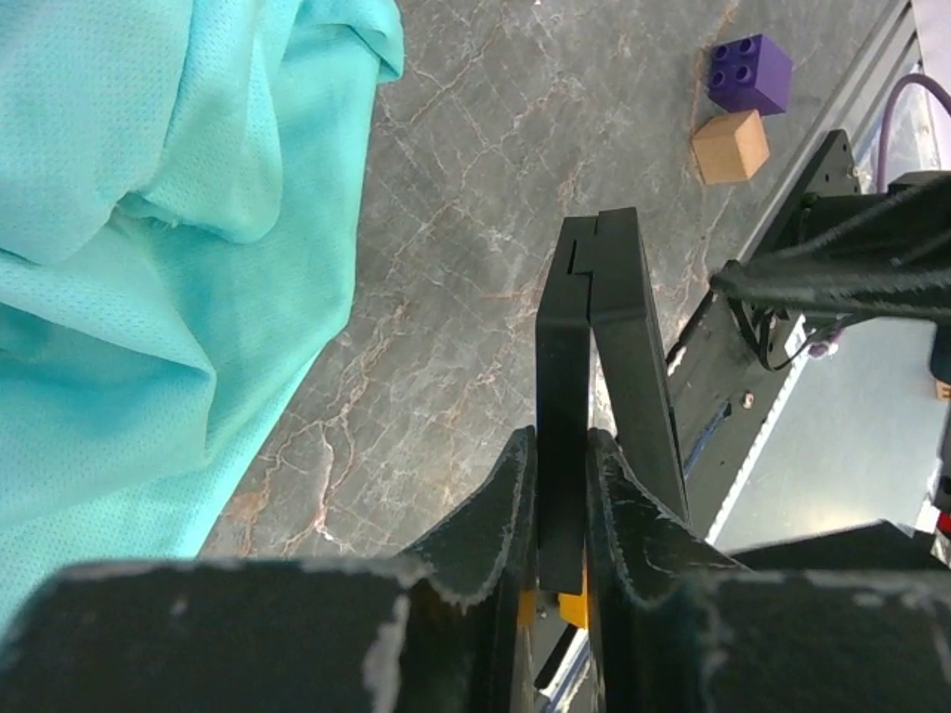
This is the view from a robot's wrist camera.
Q: how far do I still have to push forward to be even with the garment @ [152, 125]
A) 2.5 cm B) 0.7 cm C) 1.3 cm D) 4.9 cm
A: D
Q: Which way is the garment @ [152, 125] from the gripper, left or right?
A) left B) right
A: A
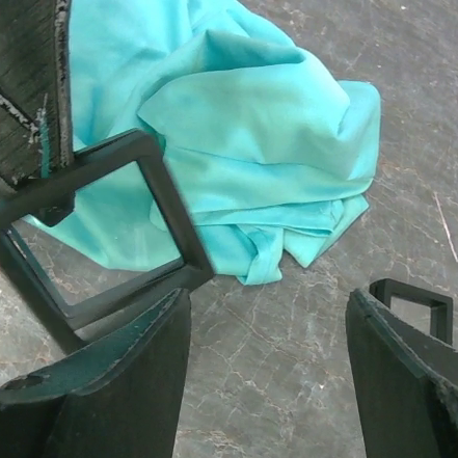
Q: how far do I still have to push forward to be even with the garment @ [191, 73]
A) 12.9 cm B) 19.3 cm C) 28.8 cm D) 43.1 cm
A: B
Q: Which way is the garment from the gripper, left or right?
A) right B) left
A: B
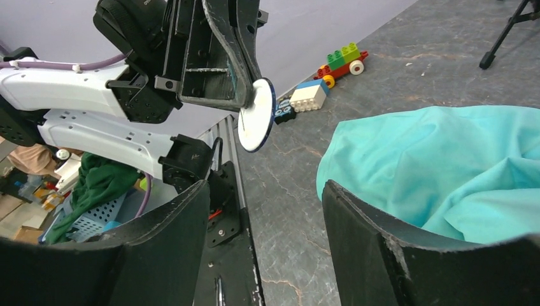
Q: how far do I still have to push forward to be even with the garment @ [437, 164]
A) 3.4 cm B) 1.8 cm C) 11.5 cm D) 6.2 cm
A: C
Q: Which way is the garment @ [437, 164] from the gripper, left or right?
A) right B) left
A: A
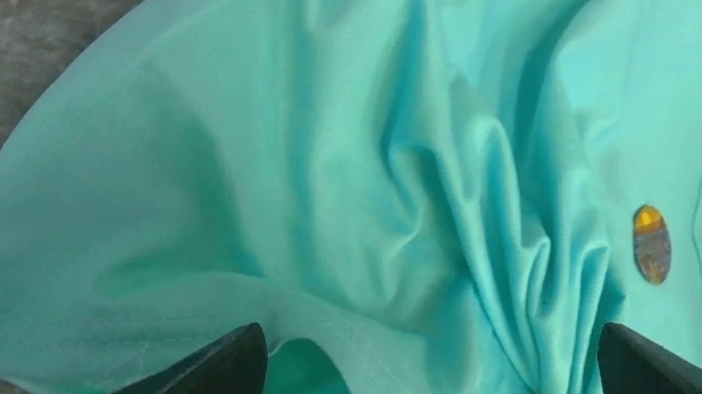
Q: how far do I still have to push forward to be even with the garment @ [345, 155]
A) 3.9 cm B) 7.0 cm
A: B
Q: Which way is the garment from the gripper, left or right?
A) left B) right
A: A
